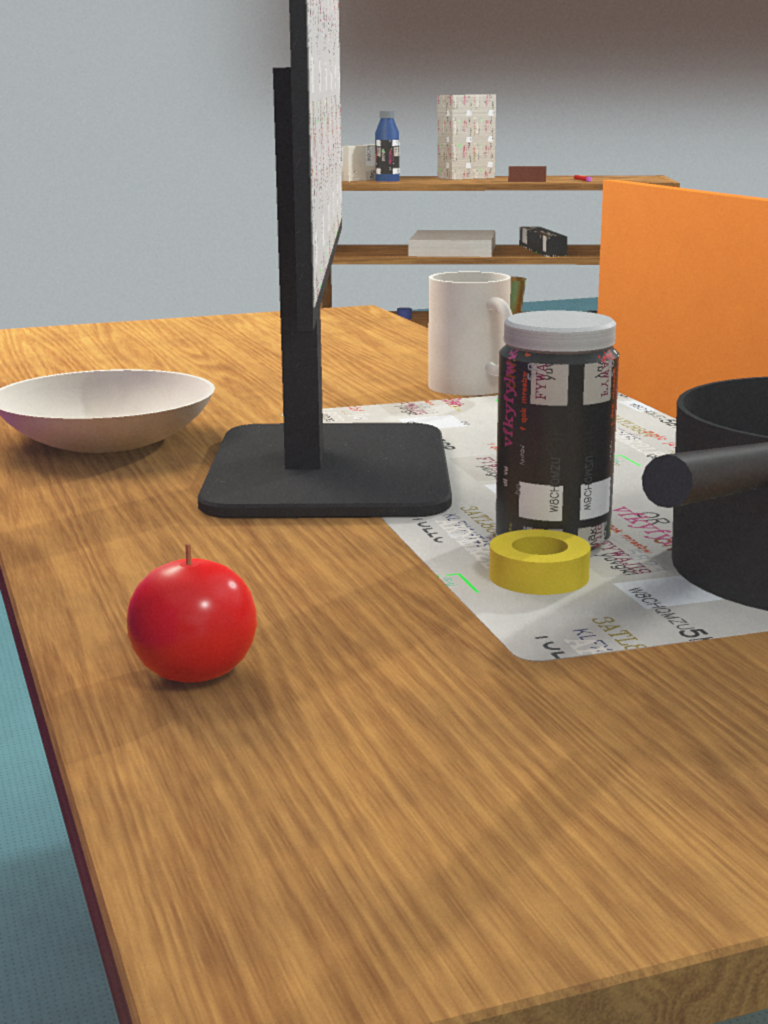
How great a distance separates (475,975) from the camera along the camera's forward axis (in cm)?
42.6

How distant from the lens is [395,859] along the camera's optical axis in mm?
490

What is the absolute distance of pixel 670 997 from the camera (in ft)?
1.426

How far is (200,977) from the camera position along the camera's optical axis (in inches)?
16.78

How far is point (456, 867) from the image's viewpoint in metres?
0.485

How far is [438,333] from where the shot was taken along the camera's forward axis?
1.208 metres

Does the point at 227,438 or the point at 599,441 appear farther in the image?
the point at 227,438

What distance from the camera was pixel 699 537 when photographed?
741 mm

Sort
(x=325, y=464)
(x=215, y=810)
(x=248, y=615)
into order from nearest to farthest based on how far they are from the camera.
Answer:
(x=215, y=810)
(x=248, y=615)
(x=325, y=464)

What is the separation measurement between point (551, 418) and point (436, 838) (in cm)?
32.8

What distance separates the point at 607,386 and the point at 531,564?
11.9 cm

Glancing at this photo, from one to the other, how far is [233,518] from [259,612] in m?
0.164

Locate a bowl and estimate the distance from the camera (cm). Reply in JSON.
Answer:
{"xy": [104, 402], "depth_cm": 112.7}

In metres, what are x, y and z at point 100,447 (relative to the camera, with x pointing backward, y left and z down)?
(-1.011, 0.214, -0.049)

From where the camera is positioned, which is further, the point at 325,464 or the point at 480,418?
the point at 480,418

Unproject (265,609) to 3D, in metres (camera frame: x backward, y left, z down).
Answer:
(-0.724, 0.064, 0.053)

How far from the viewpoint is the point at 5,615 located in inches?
95.62

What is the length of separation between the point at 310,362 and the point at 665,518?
263 mm
